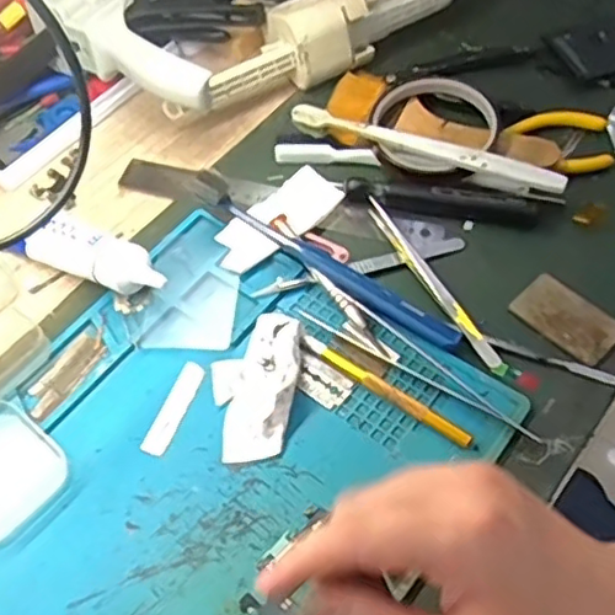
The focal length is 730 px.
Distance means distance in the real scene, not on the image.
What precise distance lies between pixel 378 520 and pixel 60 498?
20.4 centimetres

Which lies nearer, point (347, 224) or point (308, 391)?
point (308, 391)

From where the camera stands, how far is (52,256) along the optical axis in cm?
46.3

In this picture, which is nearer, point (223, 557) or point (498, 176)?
point (223, 557)

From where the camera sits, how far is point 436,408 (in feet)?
1.321

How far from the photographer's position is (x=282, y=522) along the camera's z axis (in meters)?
0.371

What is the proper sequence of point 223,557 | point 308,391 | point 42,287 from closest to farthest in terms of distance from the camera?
point 223,557
point 308,391
point 42,287

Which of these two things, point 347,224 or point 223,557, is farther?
point 347,224

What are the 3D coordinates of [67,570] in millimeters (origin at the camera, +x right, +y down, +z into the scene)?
(-121, 133, 366)

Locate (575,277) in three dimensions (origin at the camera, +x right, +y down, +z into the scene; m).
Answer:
(0.163, -0.018, 0.447)

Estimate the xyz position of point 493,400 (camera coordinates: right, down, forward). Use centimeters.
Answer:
(10.2, 5.1, 40.0)

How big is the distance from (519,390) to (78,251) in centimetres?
27.4

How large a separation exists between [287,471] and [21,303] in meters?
0.203

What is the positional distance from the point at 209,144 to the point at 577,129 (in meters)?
0.259

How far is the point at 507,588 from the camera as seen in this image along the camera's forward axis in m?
0.245

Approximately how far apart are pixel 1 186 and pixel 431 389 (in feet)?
1.088

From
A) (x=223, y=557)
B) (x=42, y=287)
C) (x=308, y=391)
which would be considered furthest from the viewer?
(x=42, y=287)

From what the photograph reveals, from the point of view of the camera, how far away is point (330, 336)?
0.428 m

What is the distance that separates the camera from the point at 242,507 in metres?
0.378

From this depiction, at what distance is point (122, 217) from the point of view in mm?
508

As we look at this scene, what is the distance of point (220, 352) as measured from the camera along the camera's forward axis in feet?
1.398

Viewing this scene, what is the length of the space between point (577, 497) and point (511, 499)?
1.477 feet

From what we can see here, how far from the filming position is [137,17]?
55.1cm
